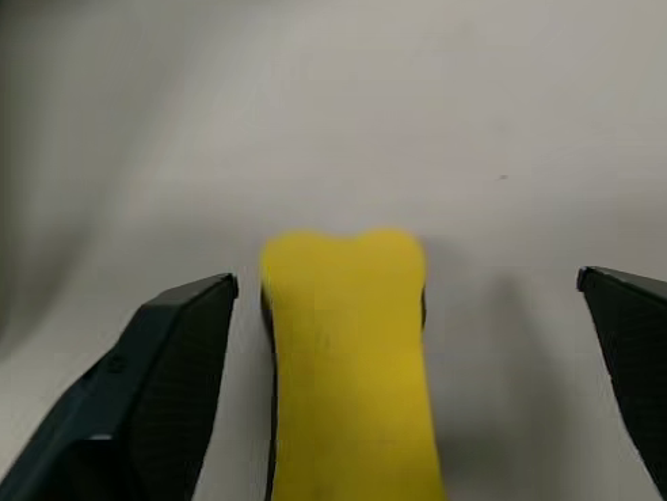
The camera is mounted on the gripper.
(1) Next: point (147, 344) or point (533, 479), which is closer to the camera?
[a] point (533, 479)
[b] point (147, 344)
Solution: [b] point (147, 344)
(2) i need the depth for the eraser at (351, 394)
[a] 4.1 inches
[b] 2.1 inches
Solution: [a] 4.1 inches
(3) Give me the range from the camera to point (305, 365).
[a] 4.2 inches
[b] 6.4 inches
[c] 9.9 inches
Solution: [a] 4.2 inches
(4) Is point (448, 298) located more distant from the camera compared to point (347, 410)?
[a] No
[b] Yes
Solution: [b] Yes
(5) Camera-to-point (458, 312) range?
[a] 13.8 inches
[b] 5.1 inches
[c] 8.4 inches
Solution: [b] 5.1 inches
(6) Let me know the depth of point (35, 274).
[a] 0.5 inches
[b] 5.1 inches
[c] 1.1 inches
[d] 2.3 inches
Solution: [b] 5.1 inches
(7) Distance of point (347, 410) relative to point (147, 344)?
[a] 7.7 inches
[b] 3.7 inches
[c] 1.8 inches
Solution: [c] 1.8 inches
